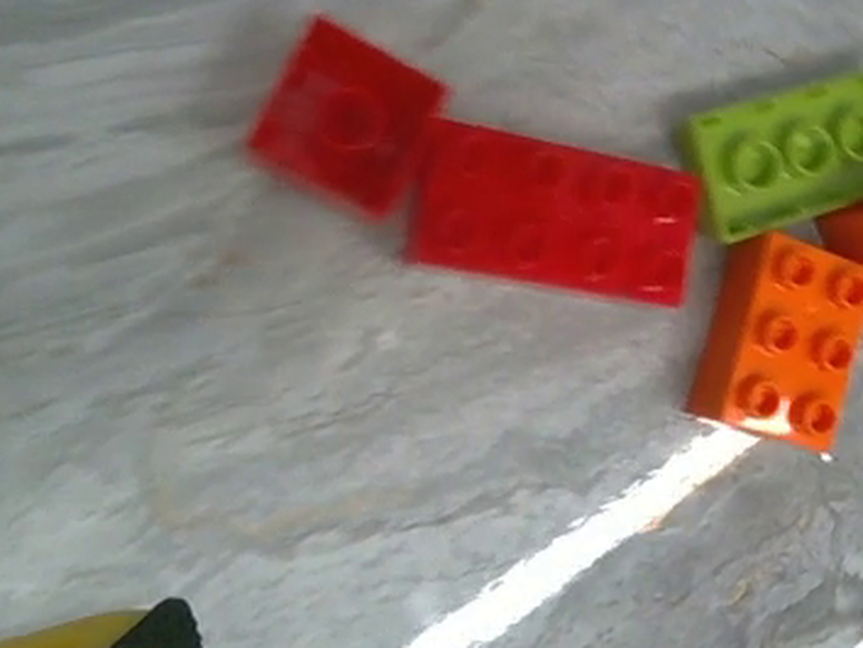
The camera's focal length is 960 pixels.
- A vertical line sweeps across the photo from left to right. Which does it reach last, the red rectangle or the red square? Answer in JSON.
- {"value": "the red rectangle"}
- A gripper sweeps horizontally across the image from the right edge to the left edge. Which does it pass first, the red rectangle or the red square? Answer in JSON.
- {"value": "the red rectangle"}
